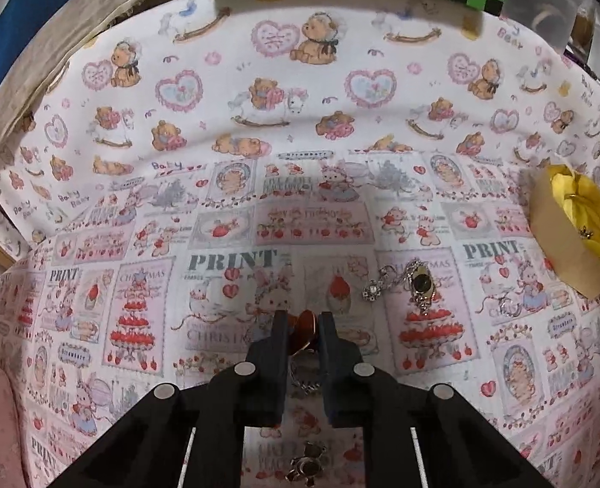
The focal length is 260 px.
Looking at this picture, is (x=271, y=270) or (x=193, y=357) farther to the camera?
(x=271, y=270)

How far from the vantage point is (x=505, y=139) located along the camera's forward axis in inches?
7.06

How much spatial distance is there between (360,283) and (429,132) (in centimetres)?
14.6

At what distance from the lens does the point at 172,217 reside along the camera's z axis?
6.94 inches

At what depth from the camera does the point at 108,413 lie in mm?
102

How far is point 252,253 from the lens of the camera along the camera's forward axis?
153 millimetres

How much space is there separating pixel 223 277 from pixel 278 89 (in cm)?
12.8

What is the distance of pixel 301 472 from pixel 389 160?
8.40 inches

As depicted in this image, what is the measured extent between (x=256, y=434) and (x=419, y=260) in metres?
0.132

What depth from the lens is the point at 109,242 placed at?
0.173 meters

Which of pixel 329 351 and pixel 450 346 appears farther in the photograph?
pixel 450 346

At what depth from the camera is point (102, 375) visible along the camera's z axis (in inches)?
4.54

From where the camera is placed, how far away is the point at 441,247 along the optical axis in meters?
0.152

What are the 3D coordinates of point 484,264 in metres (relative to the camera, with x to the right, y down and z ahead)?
(0.122, 0.013, 0.143)

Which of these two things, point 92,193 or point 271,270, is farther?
point 92,193

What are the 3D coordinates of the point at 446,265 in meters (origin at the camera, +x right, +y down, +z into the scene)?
(0.091, 0.013, 0.145)

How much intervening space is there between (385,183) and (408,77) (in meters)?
0.082

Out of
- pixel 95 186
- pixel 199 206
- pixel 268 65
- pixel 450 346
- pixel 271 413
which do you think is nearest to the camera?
pixel 271 413

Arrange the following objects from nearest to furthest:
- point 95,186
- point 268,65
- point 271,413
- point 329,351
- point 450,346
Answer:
point 271,413 → point 329,351 → point 450,346 → point 268,65 → point 95,186

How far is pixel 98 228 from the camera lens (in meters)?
0.183

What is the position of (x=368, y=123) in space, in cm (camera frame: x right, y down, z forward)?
(5.2, -9.3, 18.3)

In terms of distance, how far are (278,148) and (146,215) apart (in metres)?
0.121

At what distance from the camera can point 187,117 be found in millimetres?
165
